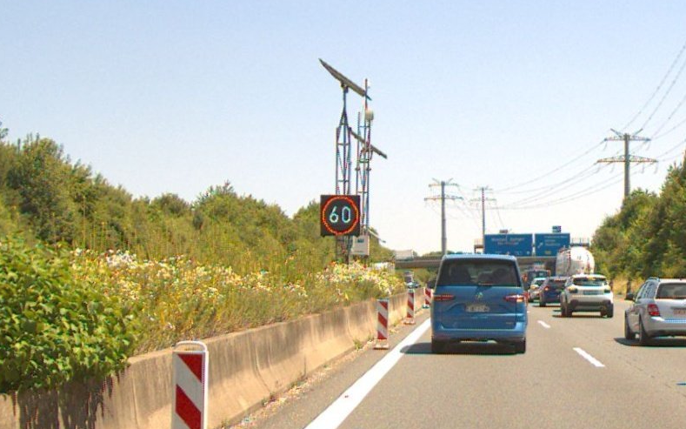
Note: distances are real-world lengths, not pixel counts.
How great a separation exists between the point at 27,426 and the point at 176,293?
6.57 m

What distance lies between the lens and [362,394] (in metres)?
17.7

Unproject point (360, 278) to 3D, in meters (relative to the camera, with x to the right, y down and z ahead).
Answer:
(0.47, 1.62, 37.92)

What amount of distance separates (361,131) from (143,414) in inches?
1364

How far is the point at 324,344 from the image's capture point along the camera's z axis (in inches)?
942

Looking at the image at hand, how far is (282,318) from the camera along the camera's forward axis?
2006 centimetres

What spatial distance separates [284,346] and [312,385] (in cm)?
63

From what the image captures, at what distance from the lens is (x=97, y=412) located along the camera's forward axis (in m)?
9.80

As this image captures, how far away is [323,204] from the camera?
131 ft

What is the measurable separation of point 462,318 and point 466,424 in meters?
13.0

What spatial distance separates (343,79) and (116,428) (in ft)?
99.6

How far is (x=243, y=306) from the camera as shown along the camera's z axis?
18.0 metres

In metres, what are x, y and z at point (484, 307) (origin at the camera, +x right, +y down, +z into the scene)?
(2.73, 1.70, 26.85)

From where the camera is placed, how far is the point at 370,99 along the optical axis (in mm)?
42058

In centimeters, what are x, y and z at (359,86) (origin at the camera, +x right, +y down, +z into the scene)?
(48, -340, 3955)

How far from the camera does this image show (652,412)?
15.2 metres

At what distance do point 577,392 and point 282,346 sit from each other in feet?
13.2

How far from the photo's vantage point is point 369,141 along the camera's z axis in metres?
45.3
